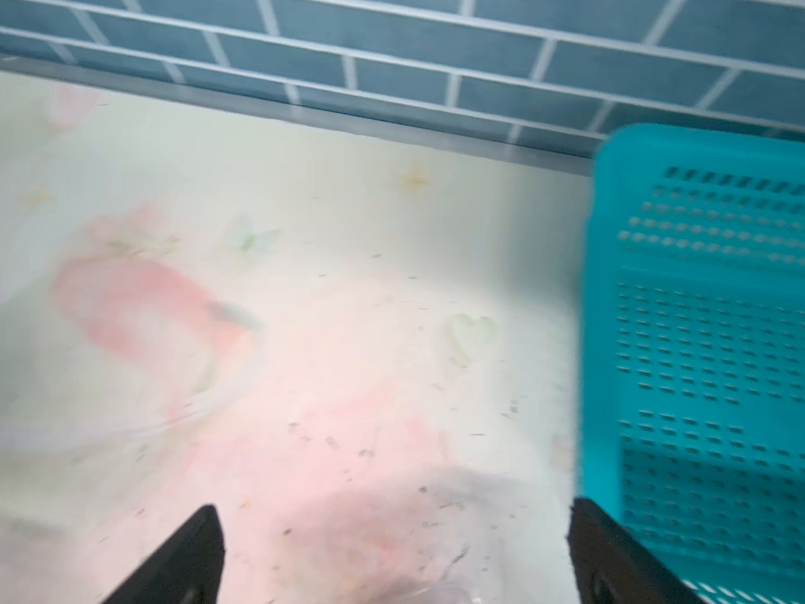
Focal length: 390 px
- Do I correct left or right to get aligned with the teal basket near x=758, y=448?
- Right.
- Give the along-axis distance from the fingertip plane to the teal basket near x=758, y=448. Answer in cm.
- 14.1 cm.
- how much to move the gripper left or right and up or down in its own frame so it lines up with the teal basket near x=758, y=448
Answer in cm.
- 26.3 cm right, then 12.5 cm down.
